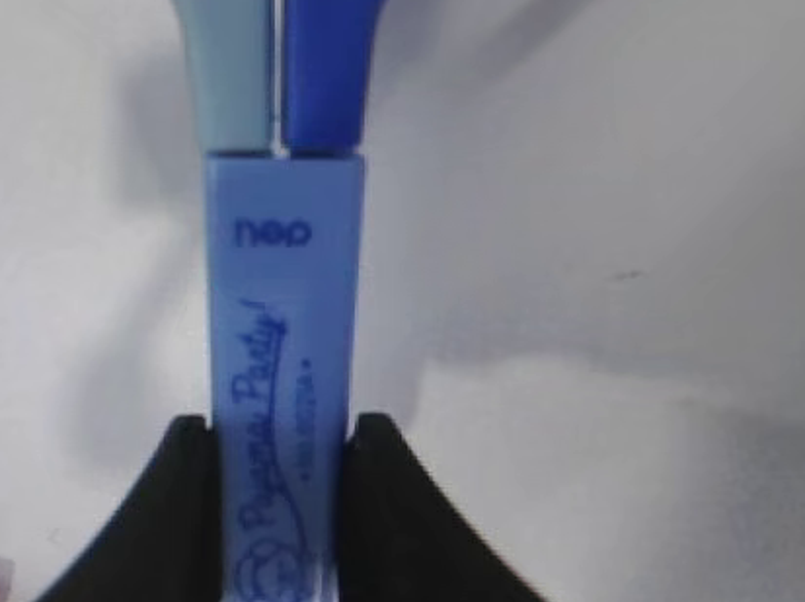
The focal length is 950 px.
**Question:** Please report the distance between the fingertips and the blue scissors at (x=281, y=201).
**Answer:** About 1.5 in straight-line.

